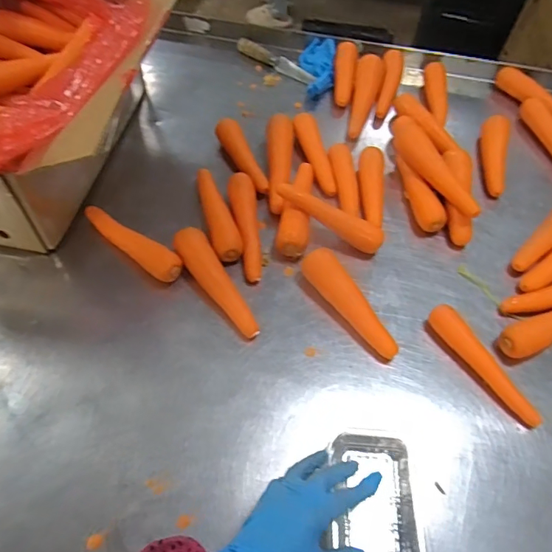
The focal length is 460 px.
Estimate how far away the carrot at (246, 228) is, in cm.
69.7
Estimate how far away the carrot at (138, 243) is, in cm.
67.8
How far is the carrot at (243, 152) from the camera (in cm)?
77.2
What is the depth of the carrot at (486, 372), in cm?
59.9
